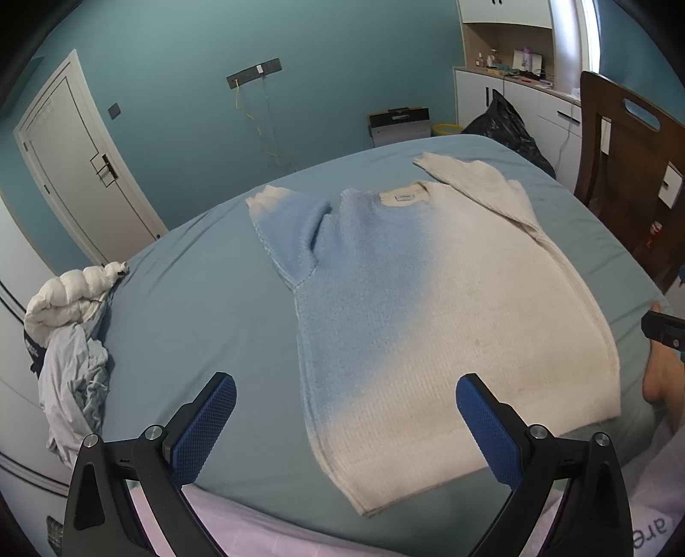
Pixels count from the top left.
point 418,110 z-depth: 1528 mm.
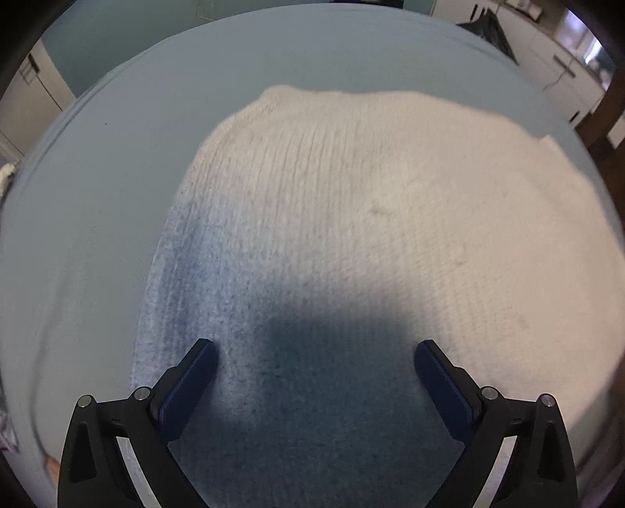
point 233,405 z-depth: 100 mm.
